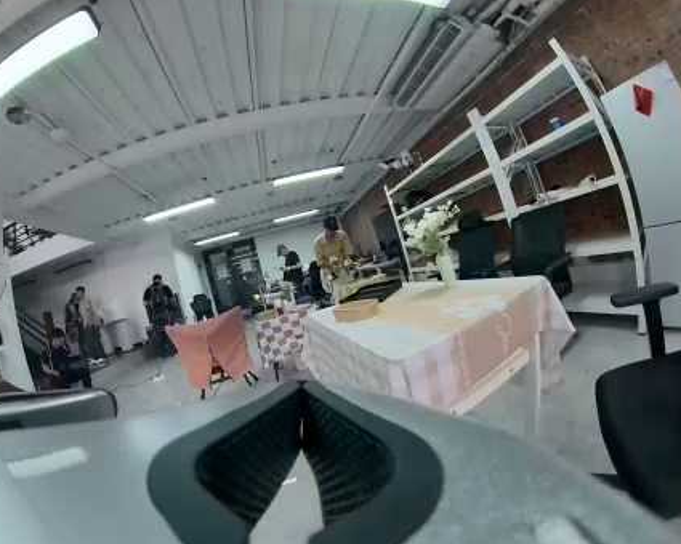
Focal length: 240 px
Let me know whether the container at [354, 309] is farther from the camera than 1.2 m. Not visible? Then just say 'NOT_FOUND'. no
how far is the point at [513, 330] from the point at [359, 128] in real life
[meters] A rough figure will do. 3.3 m
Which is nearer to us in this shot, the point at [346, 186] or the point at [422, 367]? the point at [422, 367]
